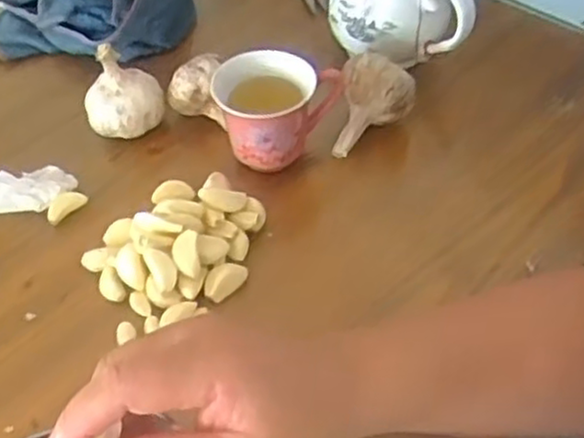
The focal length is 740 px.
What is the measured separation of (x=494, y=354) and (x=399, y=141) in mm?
235

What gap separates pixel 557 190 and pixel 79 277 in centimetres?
34.4

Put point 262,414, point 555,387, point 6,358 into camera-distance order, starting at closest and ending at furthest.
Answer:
point 262,414 < point 555,387 < point 6,358

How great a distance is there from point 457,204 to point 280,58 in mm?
165

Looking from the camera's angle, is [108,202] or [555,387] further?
[108,202]

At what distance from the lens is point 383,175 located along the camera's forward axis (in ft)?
1.811

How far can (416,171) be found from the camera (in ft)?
1.826

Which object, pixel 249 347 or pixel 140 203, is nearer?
pixel 249 347

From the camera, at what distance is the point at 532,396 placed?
38.1cm

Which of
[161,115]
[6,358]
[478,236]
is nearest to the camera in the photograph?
[6,358]

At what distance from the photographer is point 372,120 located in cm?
55.8

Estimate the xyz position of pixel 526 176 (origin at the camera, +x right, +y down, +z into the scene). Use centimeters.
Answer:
(17.3, -3.2, 55.0)

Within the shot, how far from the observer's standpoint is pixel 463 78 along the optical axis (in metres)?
0.621

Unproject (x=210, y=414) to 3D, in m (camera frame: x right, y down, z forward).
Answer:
(-0.036, 0.085, 0.321)

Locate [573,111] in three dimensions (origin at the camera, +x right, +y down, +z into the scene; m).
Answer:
(0.223, -0.085, 0.593)

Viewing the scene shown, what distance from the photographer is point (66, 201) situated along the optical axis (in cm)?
53.1

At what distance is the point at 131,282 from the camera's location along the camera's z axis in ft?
1.565

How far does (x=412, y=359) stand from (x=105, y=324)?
0.212 m

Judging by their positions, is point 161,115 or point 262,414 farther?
point 161,115

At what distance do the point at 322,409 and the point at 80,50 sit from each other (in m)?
0.430

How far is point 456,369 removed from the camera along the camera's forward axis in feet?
1.224

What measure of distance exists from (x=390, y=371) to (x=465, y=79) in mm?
334

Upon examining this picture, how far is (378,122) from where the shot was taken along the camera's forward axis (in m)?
0.566
